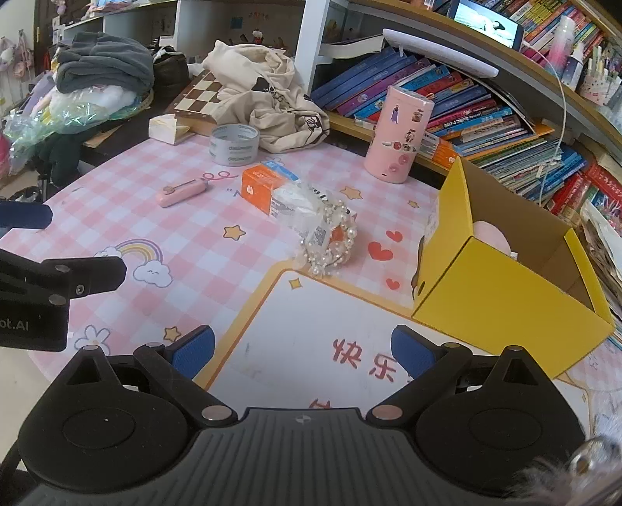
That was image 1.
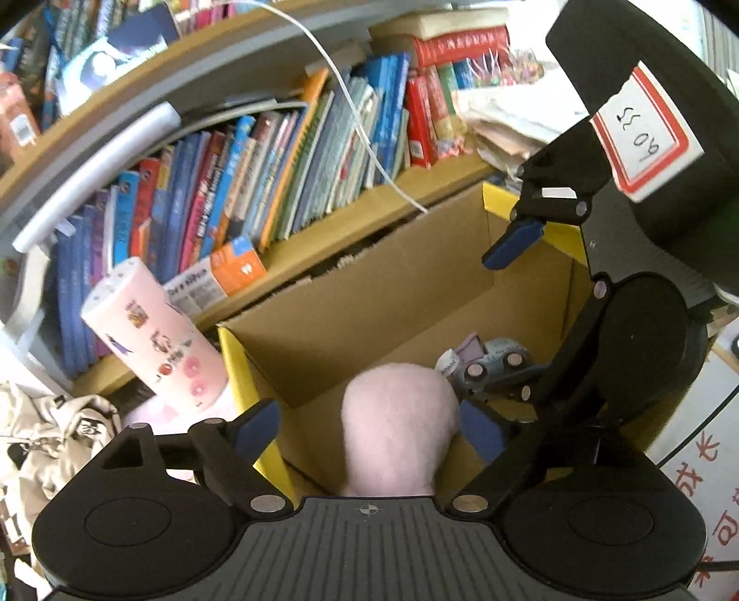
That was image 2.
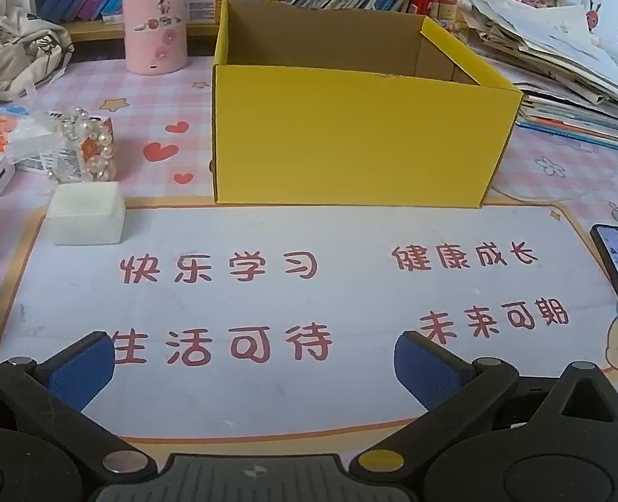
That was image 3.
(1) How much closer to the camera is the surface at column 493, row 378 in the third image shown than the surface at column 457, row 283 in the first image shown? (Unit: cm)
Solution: 15.3 centimetres
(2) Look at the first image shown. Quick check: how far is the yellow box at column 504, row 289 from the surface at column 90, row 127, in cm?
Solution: 64.6 centimetres
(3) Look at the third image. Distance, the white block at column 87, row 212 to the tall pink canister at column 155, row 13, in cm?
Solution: 32.2 centimetres
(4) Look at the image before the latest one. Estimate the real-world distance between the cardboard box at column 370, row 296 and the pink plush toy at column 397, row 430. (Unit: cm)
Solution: 11.5 centimetres
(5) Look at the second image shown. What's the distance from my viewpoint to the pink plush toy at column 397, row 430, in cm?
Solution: 19.0 centimetres
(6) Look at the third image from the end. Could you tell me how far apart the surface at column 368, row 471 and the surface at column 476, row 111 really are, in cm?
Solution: 64.1 centimetres
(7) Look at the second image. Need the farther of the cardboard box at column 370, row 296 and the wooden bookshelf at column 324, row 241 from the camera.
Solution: the wooden bookshelf
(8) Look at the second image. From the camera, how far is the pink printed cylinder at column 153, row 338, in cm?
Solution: 26.9 centimetres
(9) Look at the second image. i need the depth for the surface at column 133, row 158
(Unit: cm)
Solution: 29.5 centimetres
